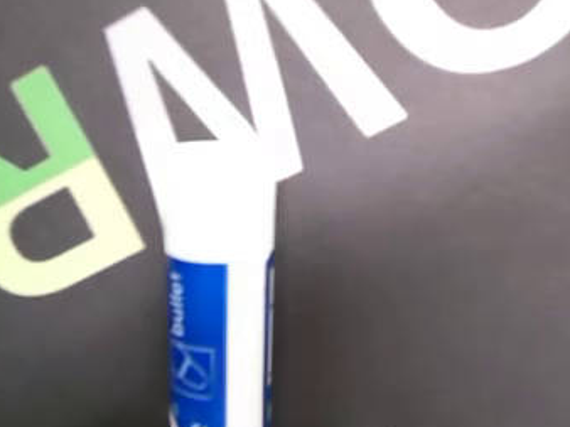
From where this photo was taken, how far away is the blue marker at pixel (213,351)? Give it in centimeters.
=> 9.7 cm
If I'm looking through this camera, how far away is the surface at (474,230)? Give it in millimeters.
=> 104 mm
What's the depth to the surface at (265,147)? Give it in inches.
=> 4.2 in
